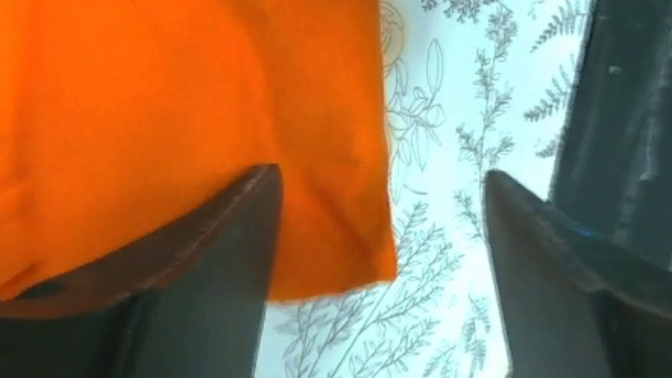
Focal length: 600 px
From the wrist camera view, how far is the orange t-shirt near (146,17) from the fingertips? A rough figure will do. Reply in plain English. Distance from the fingertips to the orange t-shirt: 3in.
